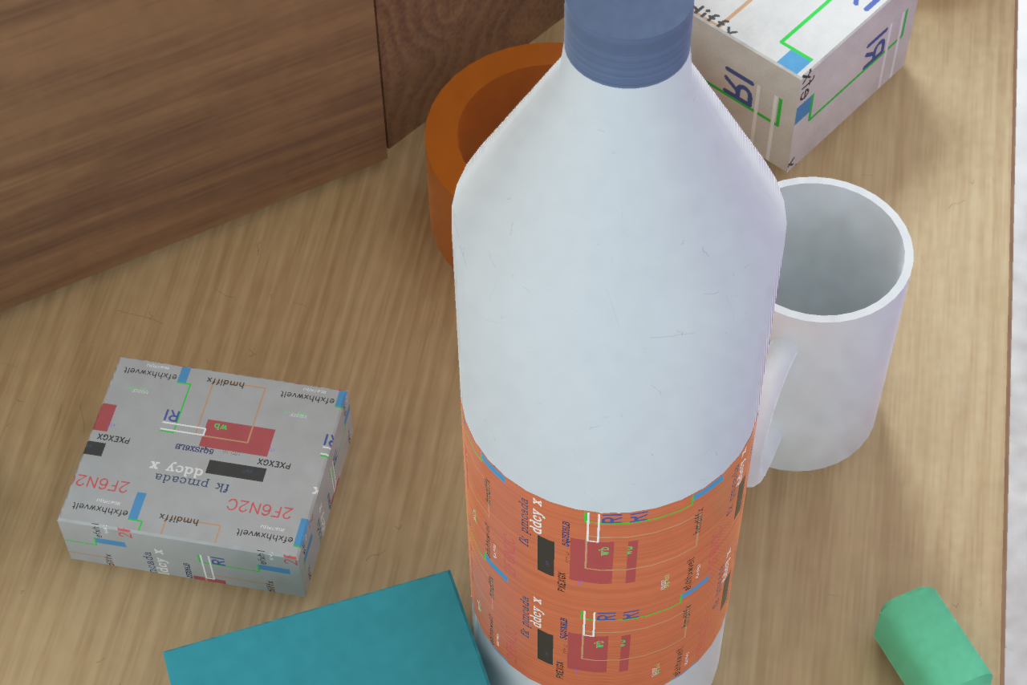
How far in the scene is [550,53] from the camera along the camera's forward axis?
81.1 centimetres

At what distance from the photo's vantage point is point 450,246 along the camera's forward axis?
795 mm

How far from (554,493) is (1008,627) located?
1263mm

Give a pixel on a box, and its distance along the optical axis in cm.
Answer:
(209, 476), 71.2 cm

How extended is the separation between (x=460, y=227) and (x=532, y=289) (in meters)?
0.031

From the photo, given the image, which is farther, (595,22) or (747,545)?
(747,545)

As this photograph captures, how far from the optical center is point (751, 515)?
0.733m

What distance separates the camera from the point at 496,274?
0.497 m

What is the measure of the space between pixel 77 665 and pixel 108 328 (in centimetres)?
15.0

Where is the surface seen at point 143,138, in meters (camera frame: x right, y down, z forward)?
(-0.143, -0.079, 0.758)

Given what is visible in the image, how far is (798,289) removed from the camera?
757 millimetres

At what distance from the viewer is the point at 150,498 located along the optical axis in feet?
2.320

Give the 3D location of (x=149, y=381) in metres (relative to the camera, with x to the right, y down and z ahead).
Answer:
(-0.136, 0.015, 0.738)

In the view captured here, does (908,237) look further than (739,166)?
Yes

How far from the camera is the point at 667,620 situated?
612 millimetres

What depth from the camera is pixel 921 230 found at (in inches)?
32.08

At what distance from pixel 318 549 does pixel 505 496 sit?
17.5 cm

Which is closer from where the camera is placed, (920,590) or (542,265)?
(542,265)
